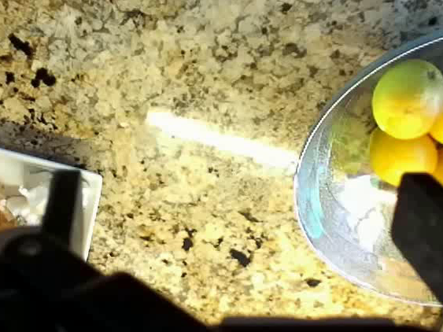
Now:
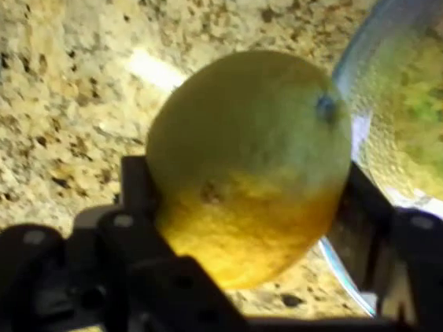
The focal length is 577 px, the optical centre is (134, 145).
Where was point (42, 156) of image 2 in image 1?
[131, 224]
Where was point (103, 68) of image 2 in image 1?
[163, 166]
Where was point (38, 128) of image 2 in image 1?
[127, 208]
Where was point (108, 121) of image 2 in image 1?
[171, 196]
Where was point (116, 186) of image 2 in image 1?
[183, 233]
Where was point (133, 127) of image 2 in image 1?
[188, 196]
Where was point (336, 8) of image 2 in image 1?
[295, 110]
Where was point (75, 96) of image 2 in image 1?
[148, 185]
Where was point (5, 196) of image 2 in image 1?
[109, 254]
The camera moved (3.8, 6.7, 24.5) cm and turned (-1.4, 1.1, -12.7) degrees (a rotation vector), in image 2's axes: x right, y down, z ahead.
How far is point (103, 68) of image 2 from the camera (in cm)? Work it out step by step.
In image 1: (163, 166)
Lens distortion: small
Without the rotation = (163, 166) rotated by (1.4, -1.1, 12.7) degrees = (148, 157)
Shift in y = 157 - 68 = 89 px
Pixels from centre = 157 - 145 = 12 px
Depth = (focal length · move down - pixels from centre · move ahead) / shift = (577 · 6.7 - 12 · 24.5) / 89 = (3865.9 - 294) / 89 = 3571.9 / 89 = 40.1 cm
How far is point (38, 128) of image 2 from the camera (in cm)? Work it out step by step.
In image 1: (127, 208)
Lens distortion: small
Without the rotation = (127, 208) rotated by (1.4, -1.1, 12.7) degrees = (104, 190)
Shift in x = 104 - 38 = 66 px
Pixels from centre = 104 - 134 = -30 px
Depth = (focal length · move right - pixels from centre · move ahead) / shift = (577 · 3.8 - (-30) · 24.5) / 66 = (2192.6 - (-735)) / 66 = 2927.6 / 66 = 44.4 cm
